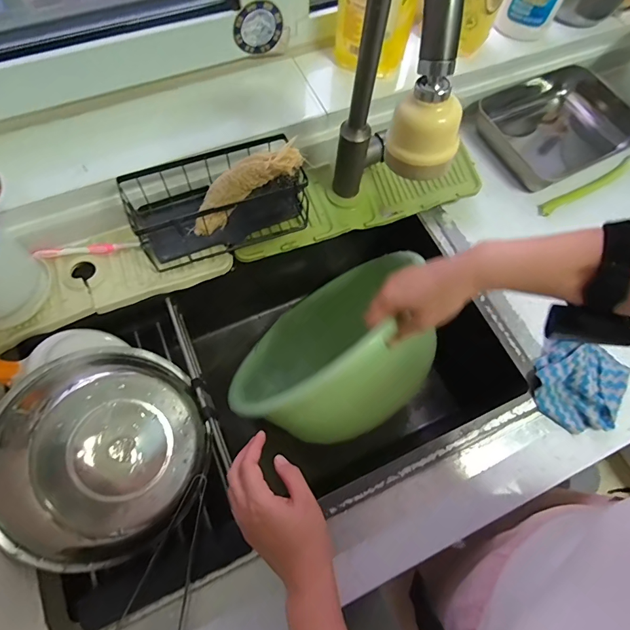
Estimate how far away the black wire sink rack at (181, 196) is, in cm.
54.3
